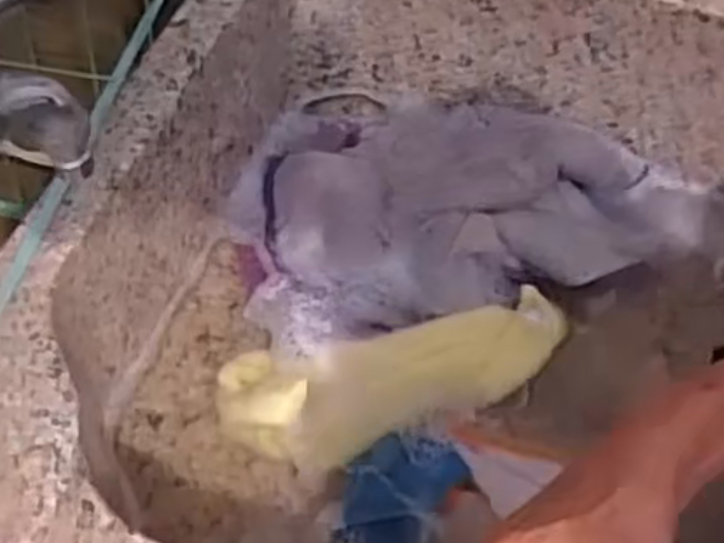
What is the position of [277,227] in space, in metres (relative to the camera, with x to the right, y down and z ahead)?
(-0.067, -0.035, 0.803)

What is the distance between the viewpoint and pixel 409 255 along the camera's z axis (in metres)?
0.778

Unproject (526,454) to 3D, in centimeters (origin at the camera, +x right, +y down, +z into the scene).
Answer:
(11.0, 12.2, 68.9)

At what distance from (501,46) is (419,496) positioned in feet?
1.164

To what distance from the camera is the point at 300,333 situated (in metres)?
0.742

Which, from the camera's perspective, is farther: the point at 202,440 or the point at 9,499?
the point at 202,440

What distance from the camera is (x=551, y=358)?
2.455ft

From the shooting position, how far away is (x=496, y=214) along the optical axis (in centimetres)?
78.4

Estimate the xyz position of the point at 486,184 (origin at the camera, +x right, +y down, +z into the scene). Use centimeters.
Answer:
(9.6, -6.8, 79.1)

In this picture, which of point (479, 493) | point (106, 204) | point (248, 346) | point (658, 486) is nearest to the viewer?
point (658, 486)

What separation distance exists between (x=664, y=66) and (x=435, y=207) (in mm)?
199

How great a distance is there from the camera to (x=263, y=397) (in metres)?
0.718

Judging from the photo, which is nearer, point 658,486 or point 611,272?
point 658,486

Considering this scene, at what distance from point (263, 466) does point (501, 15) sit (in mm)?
380

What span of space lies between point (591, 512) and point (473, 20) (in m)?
0.498

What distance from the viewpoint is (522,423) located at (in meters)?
0.713

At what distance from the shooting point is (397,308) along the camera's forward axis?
76.4 cm

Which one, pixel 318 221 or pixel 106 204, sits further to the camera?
pixel 318 221

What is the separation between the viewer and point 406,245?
780mm

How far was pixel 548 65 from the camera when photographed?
798mm

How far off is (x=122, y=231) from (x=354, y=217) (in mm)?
206

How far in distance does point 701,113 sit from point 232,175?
36.7 centimetres

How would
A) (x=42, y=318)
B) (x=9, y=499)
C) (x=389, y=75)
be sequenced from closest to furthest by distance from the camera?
(x=9, y=499) < (x=42, y=318) < (x=389, y=75)
